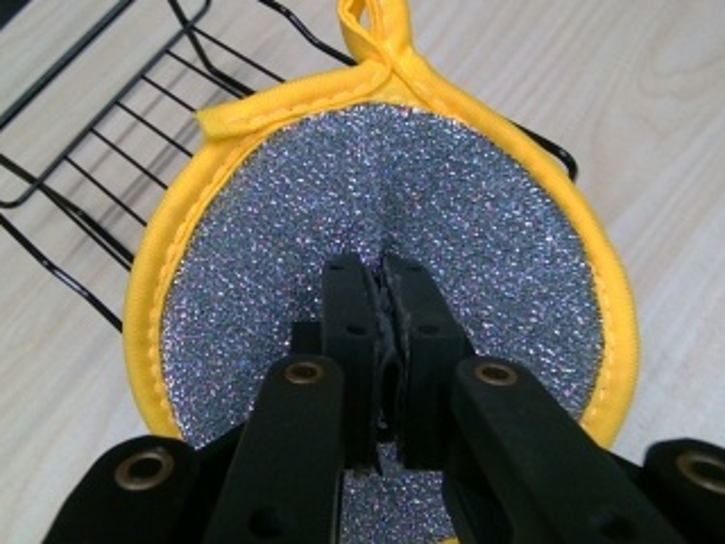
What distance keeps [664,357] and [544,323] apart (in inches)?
4.27

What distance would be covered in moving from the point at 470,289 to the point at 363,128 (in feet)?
0.149

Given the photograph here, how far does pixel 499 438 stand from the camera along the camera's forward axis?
0.199ft

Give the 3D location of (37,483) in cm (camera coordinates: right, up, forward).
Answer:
(-14.3, -9.3, 20.5)

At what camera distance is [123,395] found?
0.213 meters

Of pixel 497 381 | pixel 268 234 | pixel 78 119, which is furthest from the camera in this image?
pixel 78 119

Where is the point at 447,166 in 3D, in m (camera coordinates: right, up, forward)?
(0.020, 0.025, 0.116)

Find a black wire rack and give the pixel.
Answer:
(62, 205)

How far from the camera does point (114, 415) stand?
211 millimetres

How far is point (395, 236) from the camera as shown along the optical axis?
4.73 inches

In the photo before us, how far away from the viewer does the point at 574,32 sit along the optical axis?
0.250 metres

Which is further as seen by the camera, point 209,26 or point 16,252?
point 209,26

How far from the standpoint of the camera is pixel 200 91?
26.5 centimetres

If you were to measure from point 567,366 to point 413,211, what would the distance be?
0.051 metres

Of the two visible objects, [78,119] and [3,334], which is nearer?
[3,334]

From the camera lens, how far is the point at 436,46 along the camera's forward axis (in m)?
0.257

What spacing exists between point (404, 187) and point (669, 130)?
173 millimetres

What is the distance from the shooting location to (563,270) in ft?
0.390
